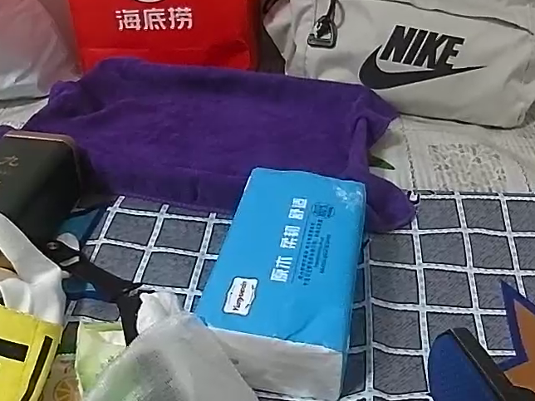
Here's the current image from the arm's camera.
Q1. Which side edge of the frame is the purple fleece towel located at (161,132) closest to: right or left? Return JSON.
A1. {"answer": "left"}

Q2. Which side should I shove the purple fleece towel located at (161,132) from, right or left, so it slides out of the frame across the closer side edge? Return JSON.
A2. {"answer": "right"}

